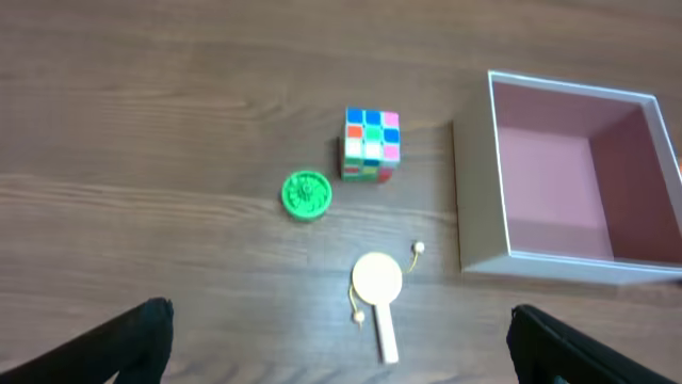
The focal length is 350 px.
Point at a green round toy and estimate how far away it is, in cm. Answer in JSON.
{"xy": [306, 188], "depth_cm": 35.6}
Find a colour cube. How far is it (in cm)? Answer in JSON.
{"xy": [370, 143], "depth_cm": 34.8}
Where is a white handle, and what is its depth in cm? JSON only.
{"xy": [382, 310], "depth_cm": 33.4}
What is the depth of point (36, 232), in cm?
33.0
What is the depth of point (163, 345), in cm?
9.1
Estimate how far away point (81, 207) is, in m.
0.344
